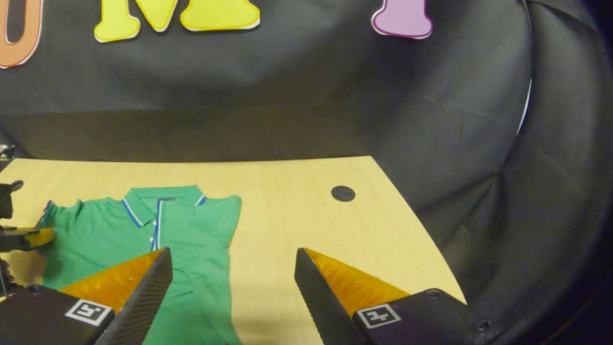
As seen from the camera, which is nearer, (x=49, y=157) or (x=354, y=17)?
(x=354, y=17)

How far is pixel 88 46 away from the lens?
1.005ft

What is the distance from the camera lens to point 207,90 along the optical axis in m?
0.435

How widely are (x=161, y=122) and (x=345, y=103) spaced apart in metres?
0.399

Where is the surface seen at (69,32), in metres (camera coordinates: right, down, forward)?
(-0.465, -0.322, 0.268)

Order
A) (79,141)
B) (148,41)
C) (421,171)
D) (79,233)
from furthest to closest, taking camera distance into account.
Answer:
(421,171) → (79,141) → (148,41) → (79,233)

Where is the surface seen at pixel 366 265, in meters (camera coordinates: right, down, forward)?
(0.107, 0.171, 0.384)

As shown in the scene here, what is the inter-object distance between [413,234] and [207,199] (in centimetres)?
40.7

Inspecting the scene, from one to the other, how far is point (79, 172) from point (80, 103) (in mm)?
200

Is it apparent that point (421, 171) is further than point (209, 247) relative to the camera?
Yes

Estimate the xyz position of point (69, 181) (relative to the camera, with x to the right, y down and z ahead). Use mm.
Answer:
(-536, 47, 400)

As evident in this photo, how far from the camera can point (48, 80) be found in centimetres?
30.7

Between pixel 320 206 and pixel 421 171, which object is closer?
pixel 320 206

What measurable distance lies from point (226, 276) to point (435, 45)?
0.645 m

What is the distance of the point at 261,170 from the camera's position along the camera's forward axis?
57.5 cm

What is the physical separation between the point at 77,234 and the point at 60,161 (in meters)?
0.333

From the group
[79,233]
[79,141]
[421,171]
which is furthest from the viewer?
[421,171]

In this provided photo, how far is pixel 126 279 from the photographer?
0.091 metres

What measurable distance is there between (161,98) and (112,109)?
0.121 m

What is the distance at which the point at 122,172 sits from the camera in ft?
1.563

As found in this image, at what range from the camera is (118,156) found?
1.631 feet

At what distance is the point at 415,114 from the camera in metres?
0.583

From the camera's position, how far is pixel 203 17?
13.58 inches
